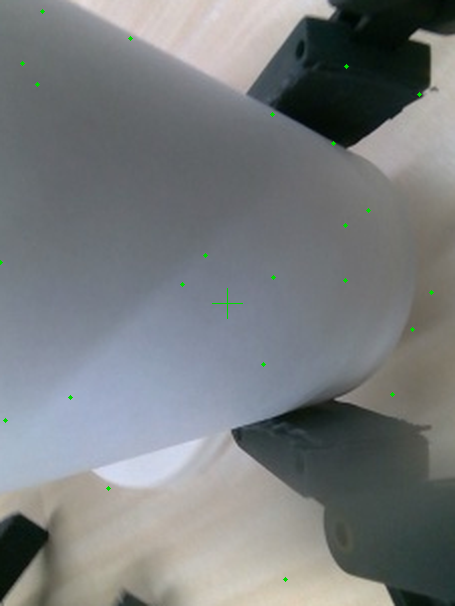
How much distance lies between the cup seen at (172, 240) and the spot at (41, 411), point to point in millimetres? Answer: Roughly 20 mm
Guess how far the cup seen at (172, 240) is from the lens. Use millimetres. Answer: Roughly 45 mm
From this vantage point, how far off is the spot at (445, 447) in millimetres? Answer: Roughly 106 mm
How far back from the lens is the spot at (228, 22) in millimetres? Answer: Roughly 160 mm
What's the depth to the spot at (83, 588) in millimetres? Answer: Roughly 188 mm
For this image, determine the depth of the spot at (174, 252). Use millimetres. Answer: Roughly 45 mm
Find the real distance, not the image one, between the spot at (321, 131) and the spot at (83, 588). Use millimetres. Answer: Roughly 207 mm
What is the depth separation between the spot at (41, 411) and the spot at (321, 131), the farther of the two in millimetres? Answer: Roughly 46 mm
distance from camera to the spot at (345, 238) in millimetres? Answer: Roughly 67 mm
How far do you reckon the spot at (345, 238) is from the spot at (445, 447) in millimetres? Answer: Roughly 70 mm
